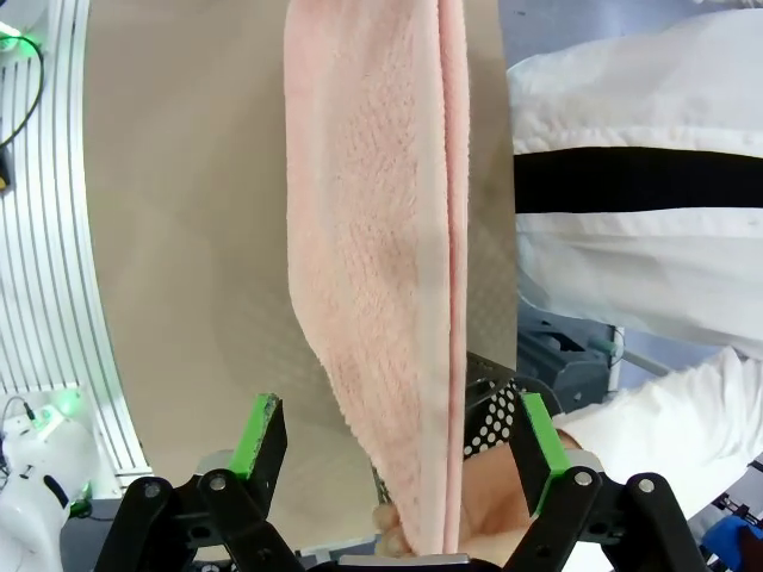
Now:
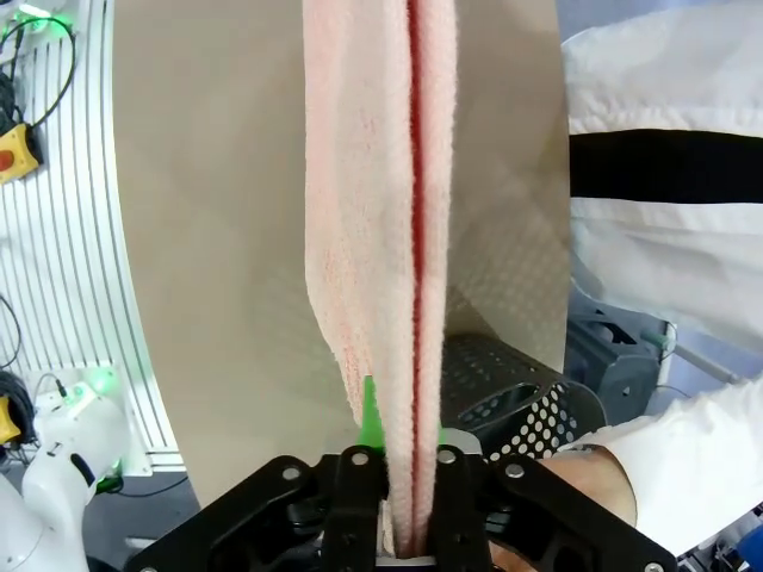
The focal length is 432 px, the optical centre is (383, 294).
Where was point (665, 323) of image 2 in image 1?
[612, 329]
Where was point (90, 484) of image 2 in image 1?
[64, 506]
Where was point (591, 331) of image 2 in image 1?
[539, 341]
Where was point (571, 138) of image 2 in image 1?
[515, 158]
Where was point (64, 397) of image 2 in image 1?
[33, 420]
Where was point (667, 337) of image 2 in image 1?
[614, 344]
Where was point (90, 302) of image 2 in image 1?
[56, 323]
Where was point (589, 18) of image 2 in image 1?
[533, 40]
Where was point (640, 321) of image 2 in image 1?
[587, 329]
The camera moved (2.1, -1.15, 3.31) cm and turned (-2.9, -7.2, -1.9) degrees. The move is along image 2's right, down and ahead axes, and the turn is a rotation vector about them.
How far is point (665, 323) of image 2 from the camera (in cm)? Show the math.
Match in image 1: (612, 329)
Lens distortion: too large to triangulate
Estimated depth ≈ 169.3 cm
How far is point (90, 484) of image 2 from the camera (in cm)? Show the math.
Match in image 1: (64, 506)
Lens distortion: too large to triangulate
Estimated depth ≈ 51.2 cm
